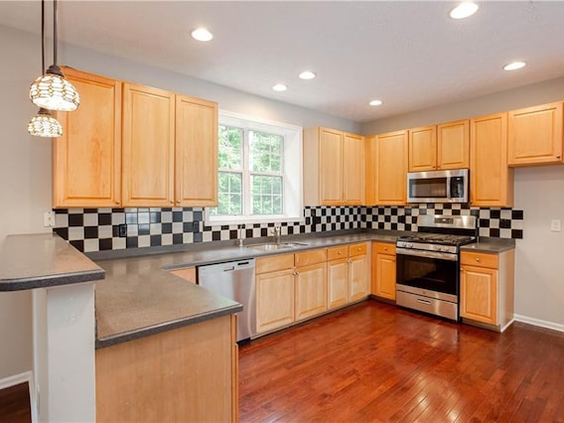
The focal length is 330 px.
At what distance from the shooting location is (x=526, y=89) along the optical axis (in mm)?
3543

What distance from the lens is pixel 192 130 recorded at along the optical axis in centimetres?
289

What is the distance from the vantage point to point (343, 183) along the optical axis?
4.42 m

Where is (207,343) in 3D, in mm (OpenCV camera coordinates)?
(-310, 544, 1350)

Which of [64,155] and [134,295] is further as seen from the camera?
[64,155]

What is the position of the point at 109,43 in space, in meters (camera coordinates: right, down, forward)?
(-1.34, -1.31, 2.53)

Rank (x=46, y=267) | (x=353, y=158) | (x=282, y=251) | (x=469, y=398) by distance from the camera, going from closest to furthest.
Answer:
1. (x=46, y=267)
2. (x=469, y=398)
3. (x=282, y=251)
4. (x=353, y=158)

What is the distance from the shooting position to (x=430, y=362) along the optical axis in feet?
8.99

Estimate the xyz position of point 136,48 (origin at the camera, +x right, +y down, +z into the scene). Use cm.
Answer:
(-117, -131, 262)

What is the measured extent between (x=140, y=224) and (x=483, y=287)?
3.49 meters

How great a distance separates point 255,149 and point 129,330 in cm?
314

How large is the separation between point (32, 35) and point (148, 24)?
934 mm

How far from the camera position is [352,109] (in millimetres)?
4398

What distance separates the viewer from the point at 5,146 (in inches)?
91.1

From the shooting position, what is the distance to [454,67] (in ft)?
9.93

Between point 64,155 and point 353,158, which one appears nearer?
point 64,155

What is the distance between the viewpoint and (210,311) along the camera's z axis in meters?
1.34

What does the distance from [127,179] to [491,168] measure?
366cm

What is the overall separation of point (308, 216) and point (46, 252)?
3.32 m

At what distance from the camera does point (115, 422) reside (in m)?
1.13

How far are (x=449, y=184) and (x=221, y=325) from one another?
344 centimetres

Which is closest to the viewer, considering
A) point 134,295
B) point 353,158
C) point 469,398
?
point 134,295

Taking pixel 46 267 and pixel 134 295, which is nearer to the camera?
pixel 46 267
